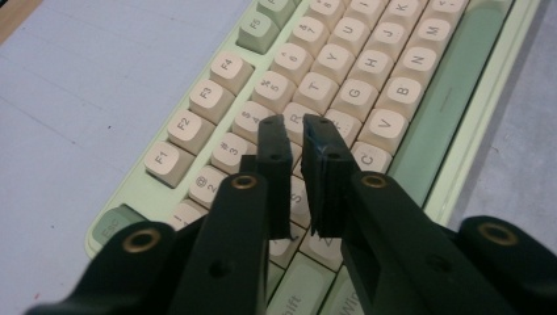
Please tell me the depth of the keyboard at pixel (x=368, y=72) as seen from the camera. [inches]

5.4 inches.

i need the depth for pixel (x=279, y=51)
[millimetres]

146 millimetres.

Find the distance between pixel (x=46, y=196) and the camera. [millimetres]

188 millimetres.

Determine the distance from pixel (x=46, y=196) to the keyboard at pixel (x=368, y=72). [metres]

0.214 metres.

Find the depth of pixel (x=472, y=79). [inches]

5.0 inches.

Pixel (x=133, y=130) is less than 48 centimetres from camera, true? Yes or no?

Yes.

